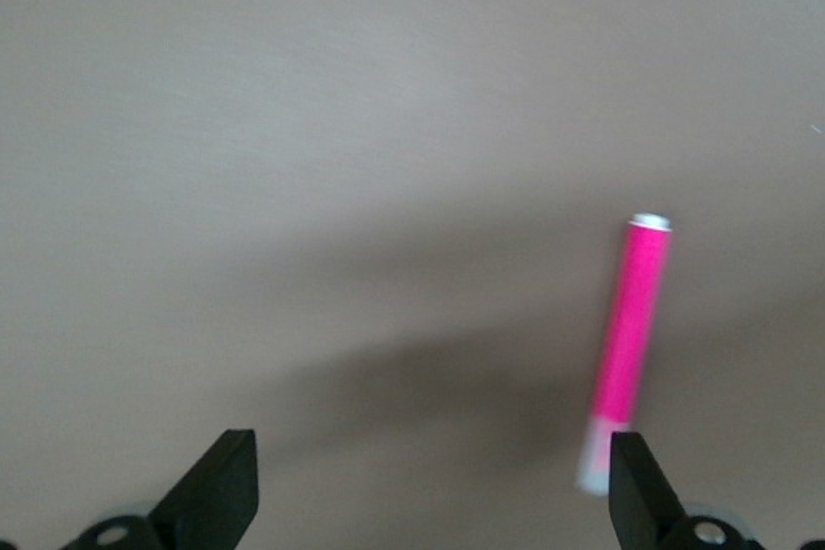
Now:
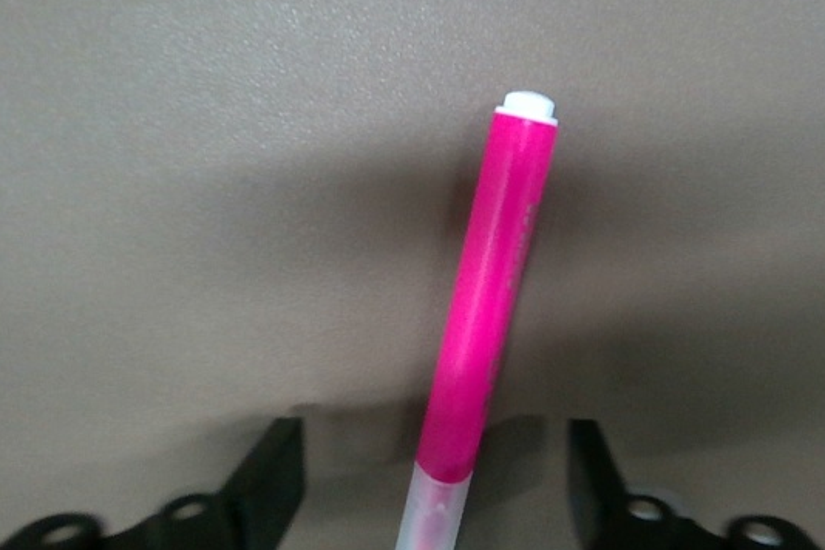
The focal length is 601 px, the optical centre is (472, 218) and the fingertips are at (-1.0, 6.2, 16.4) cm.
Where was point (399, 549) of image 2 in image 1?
[584, 460]
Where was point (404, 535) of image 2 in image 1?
[588, 452]
